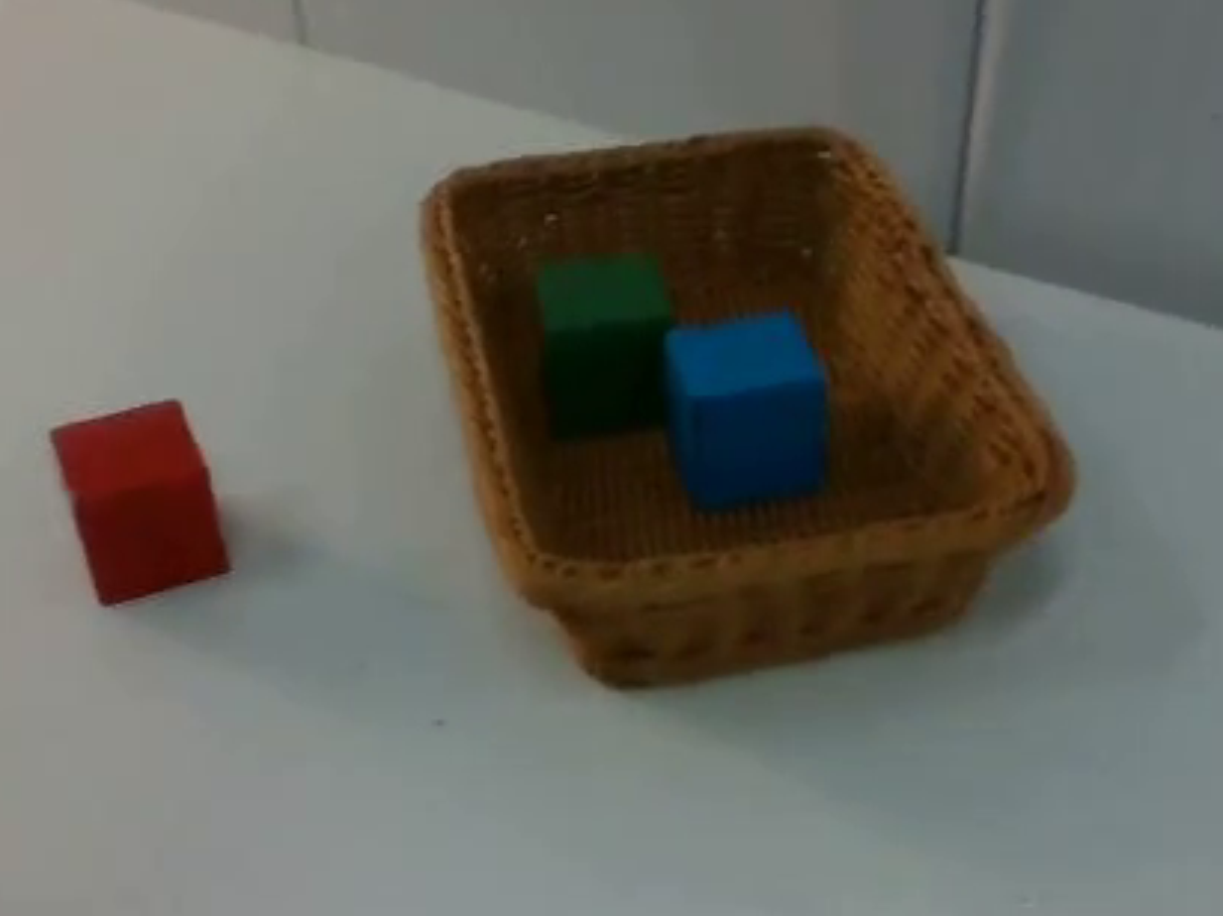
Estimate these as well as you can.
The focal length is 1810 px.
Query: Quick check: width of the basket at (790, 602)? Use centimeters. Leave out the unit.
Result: 19.7
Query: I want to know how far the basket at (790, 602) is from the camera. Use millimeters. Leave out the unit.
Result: 596
